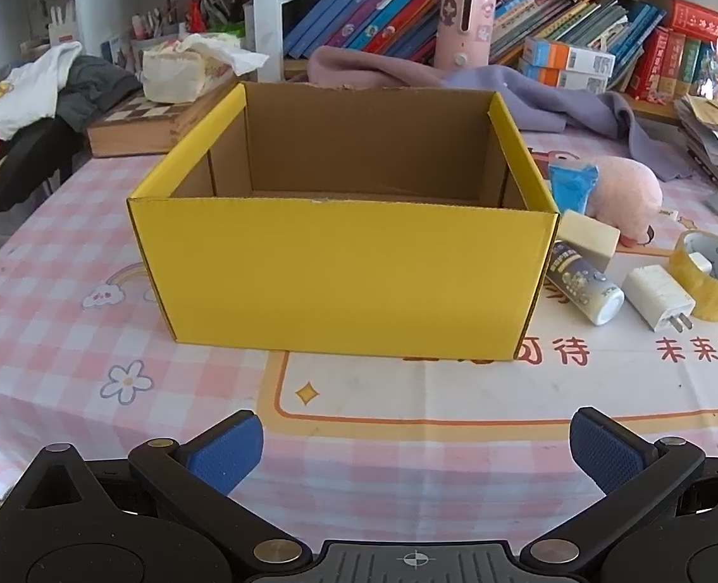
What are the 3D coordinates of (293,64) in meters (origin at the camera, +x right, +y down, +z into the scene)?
(-0.117, -0.372, 0.712)

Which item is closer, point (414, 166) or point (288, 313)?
point (288, 313)

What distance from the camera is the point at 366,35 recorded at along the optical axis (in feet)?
2.30

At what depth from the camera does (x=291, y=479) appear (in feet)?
0.87

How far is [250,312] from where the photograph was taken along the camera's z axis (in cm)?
28.7

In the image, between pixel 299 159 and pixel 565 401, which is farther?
pixel 299 159

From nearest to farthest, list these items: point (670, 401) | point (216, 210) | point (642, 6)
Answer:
1. point (216, 210)
2. point (670, 401)
3. point (642, 6)

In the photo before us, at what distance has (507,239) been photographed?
0.782 feet

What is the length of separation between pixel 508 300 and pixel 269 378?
0.513 feet

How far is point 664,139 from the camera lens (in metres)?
0.64

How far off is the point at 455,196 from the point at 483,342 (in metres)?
0.20

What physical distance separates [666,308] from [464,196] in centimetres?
22.2

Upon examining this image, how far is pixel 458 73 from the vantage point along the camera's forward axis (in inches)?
23.00

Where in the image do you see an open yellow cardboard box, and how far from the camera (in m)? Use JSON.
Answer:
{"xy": [345, 266], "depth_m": 0.258}

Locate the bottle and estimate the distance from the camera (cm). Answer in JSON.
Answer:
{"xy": [582, 283], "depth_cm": 32.2}

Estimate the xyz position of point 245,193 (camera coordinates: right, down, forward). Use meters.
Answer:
(-0.112, -0.095, 0.447)

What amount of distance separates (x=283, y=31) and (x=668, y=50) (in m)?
0.70

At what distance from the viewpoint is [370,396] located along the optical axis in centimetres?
28.5

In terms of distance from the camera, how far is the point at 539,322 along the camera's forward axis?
33.2 centimetres
